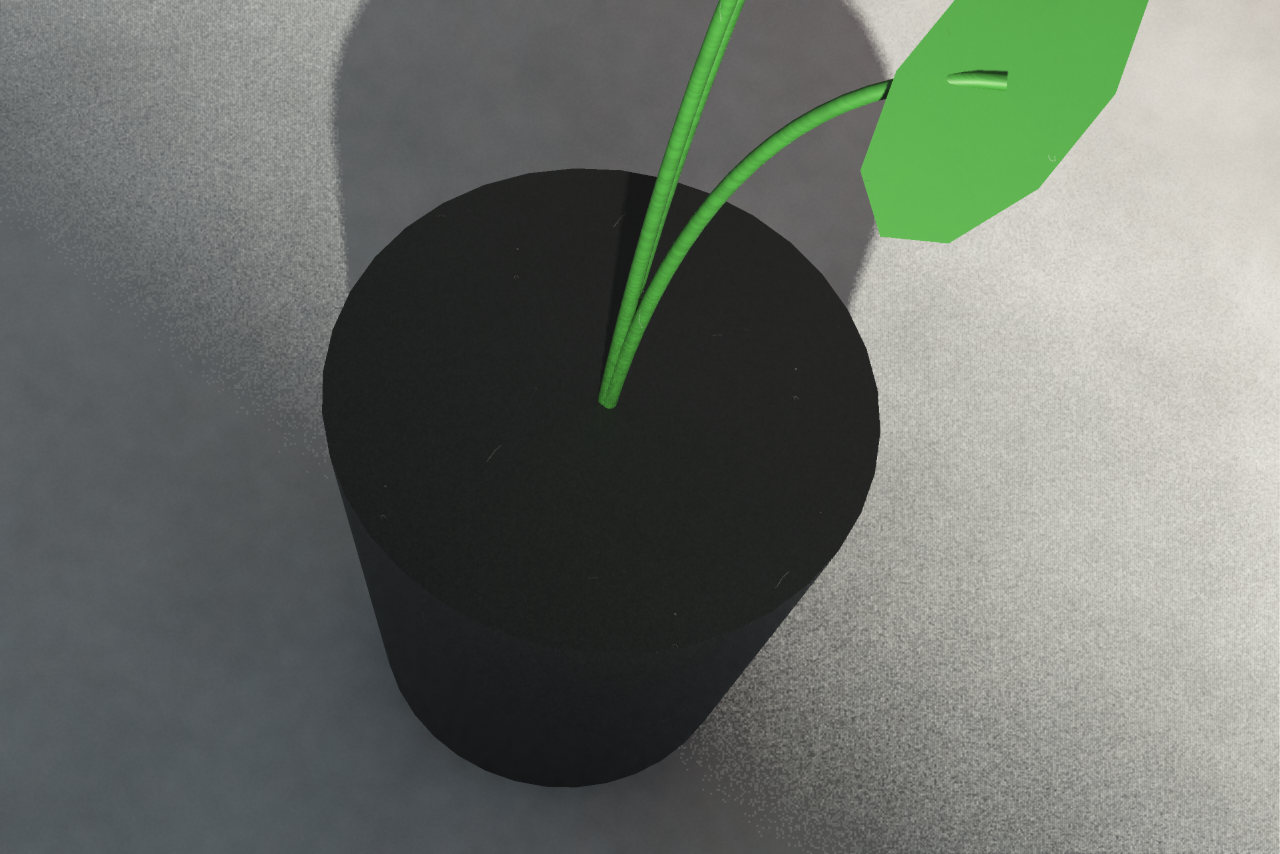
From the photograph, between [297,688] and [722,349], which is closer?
[722,349]

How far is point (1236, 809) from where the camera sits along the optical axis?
38.80 inches

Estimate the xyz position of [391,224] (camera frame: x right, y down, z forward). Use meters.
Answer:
(-0.076, -0.062, 1.054)

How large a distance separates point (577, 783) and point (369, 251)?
18.7cm

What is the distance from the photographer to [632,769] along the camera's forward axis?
0.963 metres

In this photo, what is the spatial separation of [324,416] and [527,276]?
0.068 metres

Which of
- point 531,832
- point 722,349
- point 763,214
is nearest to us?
point 722,349

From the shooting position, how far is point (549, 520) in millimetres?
861

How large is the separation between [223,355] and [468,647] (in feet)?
0.629

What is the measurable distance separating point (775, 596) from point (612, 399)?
66 mm

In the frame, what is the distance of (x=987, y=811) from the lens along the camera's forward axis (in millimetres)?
977

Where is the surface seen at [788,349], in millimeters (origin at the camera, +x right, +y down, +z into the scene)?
(39, -20, 893)

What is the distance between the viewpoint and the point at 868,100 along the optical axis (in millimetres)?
757

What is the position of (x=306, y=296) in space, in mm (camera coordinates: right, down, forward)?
(-101, -39, 1037)

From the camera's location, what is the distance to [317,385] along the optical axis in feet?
3.354

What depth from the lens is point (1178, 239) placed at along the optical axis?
1.083 meters

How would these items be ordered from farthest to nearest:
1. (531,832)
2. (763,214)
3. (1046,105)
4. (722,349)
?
1. (763,214)
2. (531,832)
3. (722,349)
4. (1046,105)

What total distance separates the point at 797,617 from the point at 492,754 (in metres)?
0.107

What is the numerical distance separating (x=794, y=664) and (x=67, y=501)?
0.215 metres

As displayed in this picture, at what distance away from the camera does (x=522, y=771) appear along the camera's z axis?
3.132ft

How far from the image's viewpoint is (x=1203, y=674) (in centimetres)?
100.6

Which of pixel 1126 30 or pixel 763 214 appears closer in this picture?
pixel 1126 30

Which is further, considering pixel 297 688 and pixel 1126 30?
pixel 297 688
